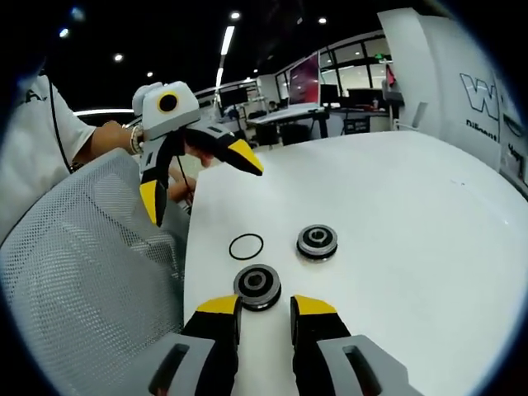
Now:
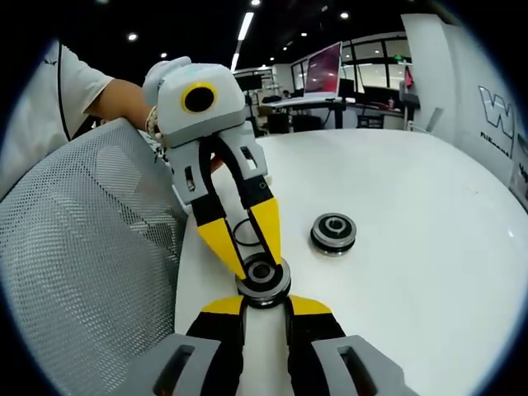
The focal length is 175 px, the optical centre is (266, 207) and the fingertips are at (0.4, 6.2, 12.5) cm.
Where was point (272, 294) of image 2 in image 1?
[266, 298]
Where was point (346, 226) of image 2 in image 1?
[328, 235]
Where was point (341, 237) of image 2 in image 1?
[324, 245]
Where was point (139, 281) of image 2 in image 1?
[148, 297]
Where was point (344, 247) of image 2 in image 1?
[327, 254]
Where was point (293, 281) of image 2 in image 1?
[283, 286]
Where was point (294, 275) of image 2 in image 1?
[284, 281]
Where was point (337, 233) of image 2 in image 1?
[320, 242]
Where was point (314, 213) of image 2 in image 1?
[299, 225]
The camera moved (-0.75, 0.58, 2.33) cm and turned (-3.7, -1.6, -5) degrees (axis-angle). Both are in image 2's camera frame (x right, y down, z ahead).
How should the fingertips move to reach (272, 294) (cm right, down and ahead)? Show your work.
In image 1: (266, 298)
Lens distortion: too large to triangulate
Estimated depth: about 10.9 cm
Right of the camera: about 0.4 cm
Down from the camera: about 5.9 cm
From the fingertips = (right, down, depth) - fingertips = (0.4, 5.9, 10.9) - (0.4, 6.2, 12.5) = (0.0, -0.3, -1.6) cm
Between the fingers? yes
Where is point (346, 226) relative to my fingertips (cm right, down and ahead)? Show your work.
In image 1: (328, 235)
Lens distortion: too large to triangulate
Estimated depth: about 14.6 cm
Right of the camera: about 7.3 cm
Down from the camera: about 1.7 cm
From the fingertips = (right, down, depth) - fingertips = (7.3, 1.7, 14.6) - (0.4, 6.2, 12.5) = (6.9, -4.5, 2.1) cm
Between the fingers? no
